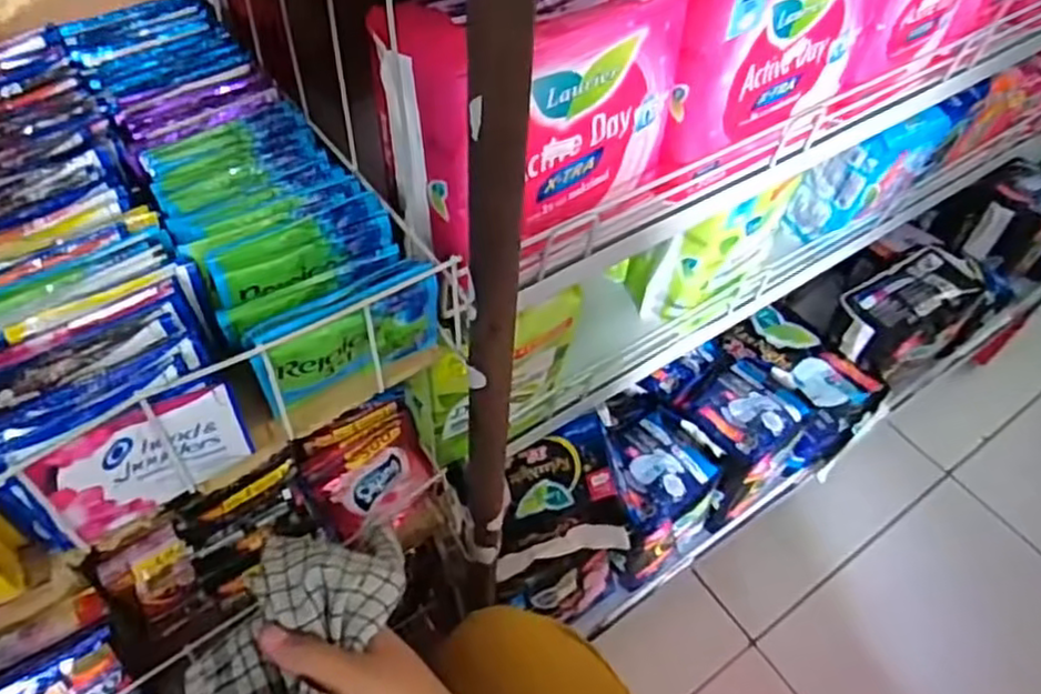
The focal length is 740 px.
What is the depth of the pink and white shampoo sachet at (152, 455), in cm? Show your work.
Edges: (46, 510), (235, 405)
Physical size: about 9.9 cm
Apparent size = sqrt((235 - 46)^2 + (510 - 405)^2) = 216 px
Depth = focal length * physical size / apparent size = 740 * 9.9 / 216 = 33.9 cm
